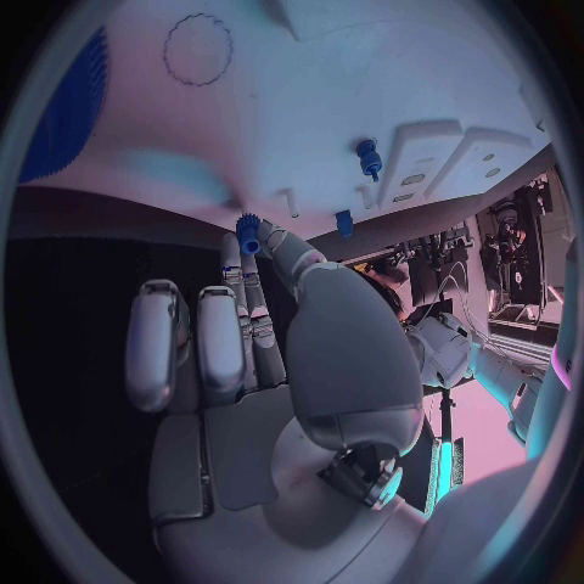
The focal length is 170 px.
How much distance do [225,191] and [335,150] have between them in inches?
3.07

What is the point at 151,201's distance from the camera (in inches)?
3.16

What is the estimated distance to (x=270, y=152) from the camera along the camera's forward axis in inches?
3.22

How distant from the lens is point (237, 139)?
0.219 feet

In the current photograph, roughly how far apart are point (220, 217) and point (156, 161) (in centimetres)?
7.8

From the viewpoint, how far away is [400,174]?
0.103 m

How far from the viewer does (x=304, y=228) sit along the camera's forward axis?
218 millimetres

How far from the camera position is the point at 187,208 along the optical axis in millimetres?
106

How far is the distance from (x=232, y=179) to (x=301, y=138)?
48 millimetres

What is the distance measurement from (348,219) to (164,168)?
0.601 feet

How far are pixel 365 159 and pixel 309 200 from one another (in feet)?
0.225

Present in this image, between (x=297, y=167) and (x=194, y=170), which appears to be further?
(x=297, y=167)

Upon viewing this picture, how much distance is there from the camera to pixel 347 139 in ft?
0.258

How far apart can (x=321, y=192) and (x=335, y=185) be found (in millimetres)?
14

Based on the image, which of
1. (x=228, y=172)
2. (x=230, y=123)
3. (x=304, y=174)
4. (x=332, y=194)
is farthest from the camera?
(x=332, y=194)

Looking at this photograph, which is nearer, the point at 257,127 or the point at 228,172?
the point at 257,127

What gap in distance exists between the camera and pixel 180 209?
10.3 cm

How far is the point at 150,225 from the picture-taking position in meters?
0.115

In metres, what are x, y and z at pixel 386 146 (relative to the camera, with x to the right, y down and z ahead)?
(0.068, -0.081, 0.084)

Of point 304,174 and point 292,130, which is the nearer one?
point 292,130

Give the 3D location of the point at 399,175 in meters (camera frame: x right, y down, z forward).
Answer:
(0.093, -0.078, 0.105)

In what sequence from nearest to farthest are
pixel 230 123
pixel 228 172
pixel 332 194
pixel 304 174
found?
pixel 230 123 < pixel 228 172 < pixel 304 174 < pixel 332 194

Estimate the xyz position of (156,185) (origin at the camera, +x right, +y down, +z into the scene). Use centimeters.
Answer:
(-7.8, -5.1, 7.1)
